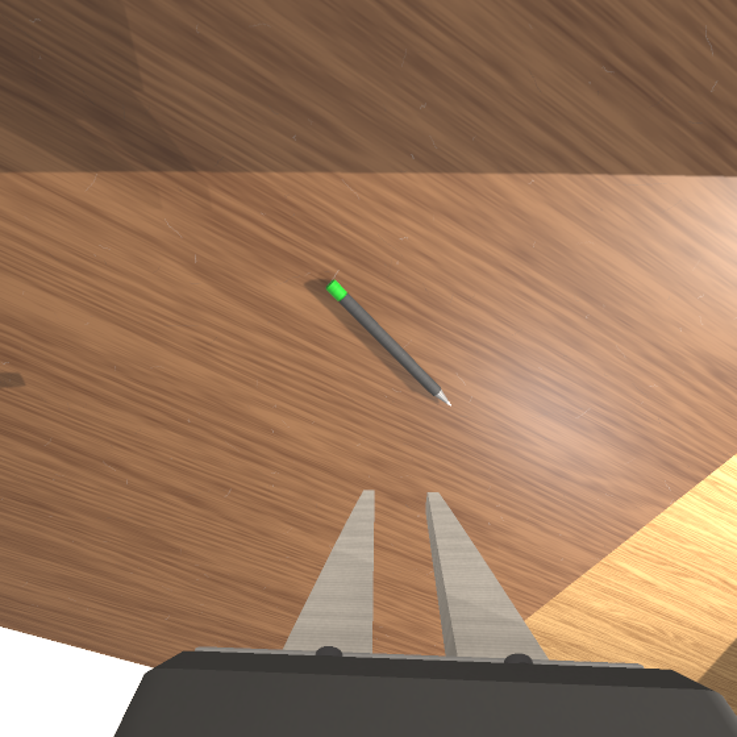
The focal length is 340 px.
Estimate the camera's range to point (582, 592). Approximately 1351 mm
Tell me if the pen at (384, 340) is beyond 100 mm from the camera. Yes
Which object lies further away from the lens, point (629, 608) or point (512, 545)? Point (629, 608)
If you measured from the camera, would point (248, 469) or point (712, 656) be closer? Point (248, 469)
